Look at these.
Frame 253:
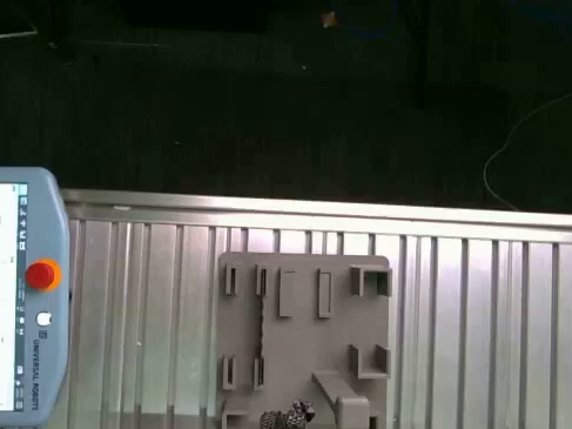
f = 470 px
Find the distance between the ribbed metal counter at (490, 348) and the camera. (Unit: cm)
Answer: approximately 41.9 cm
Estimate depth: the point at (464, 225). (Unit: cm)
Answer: approximately 43.4 cm
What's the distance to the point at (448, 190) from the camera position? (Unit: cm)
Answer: approximately 109.3 cm
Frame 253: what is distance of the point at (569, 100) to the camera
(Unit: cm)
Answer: approximately 115.4 cm
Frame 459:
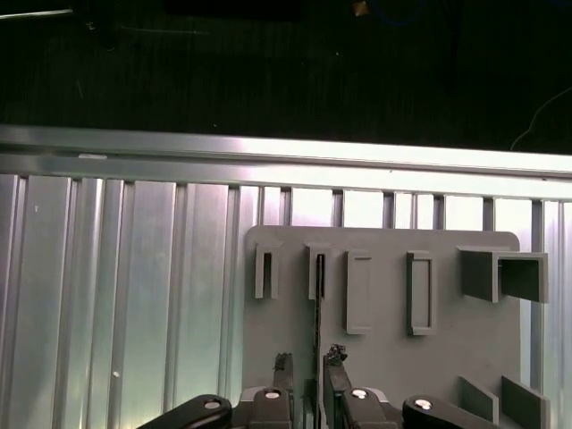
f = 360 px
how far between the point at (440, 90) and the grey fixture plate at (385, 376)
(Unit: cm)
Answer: approximately 111.7 cm
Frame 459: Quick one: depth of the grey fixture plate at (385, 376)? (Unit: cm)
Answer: approximately 25.9 cm
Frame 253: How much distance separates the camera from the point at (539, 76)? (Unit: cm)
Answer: approximately 115.2 cm
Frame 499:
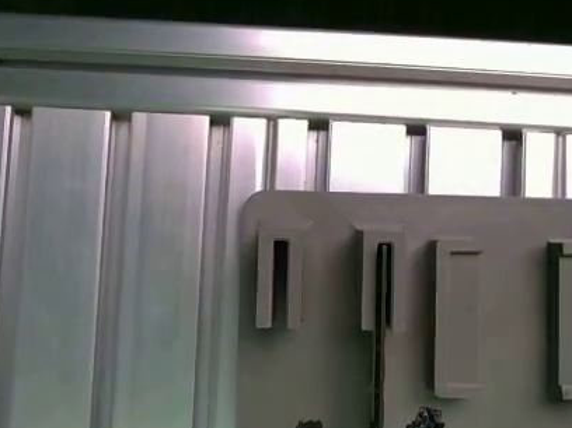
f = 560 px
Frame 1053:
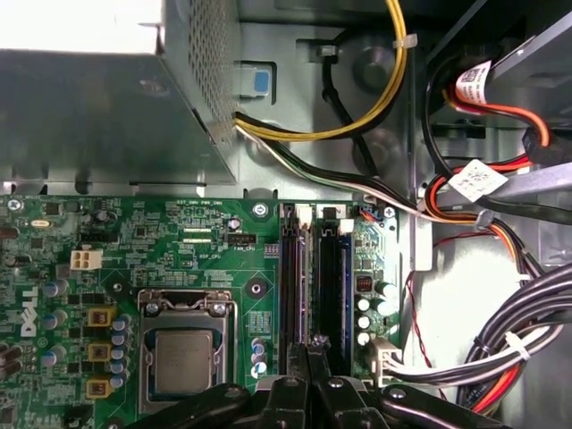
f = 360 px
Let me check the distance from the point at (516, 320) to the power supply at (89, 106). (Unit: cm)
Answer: approximately 17.6 cm
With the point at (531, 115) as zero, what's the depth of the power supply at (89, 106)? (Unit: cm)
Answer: approximately -5.1 cm
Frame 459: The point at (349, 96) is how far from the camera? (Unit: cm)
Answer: approximately 112.9 cm
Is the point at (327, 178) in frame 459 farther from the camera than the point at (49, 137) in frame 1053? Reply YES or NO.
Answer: YES
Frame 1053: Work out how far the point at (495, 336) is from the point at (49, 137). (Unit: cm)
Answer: approximately 18.9 cm
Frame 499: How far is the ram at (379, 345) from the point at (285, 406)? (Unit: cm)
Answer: approximately 4.4 cm
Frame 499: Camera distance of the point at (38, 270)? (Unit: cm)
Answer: approximately 22.5 cm
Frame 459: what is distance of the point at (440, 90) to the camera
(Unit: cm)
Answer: approximately 114.1 cm
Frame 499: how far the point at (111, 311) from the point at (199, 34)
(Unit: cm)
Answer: approximately 11.6 cm
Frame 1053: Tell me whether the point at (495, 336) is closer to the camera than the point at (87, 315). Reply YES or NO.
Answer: YES
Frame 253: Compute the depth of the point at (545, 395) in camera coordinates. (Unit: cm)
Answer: approximately 40.7 cm
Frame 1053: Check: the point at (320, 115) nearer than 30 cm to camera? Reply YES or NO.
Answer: YES
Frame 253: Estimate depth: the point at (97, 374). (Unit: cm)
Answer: approximately 35.9 cm
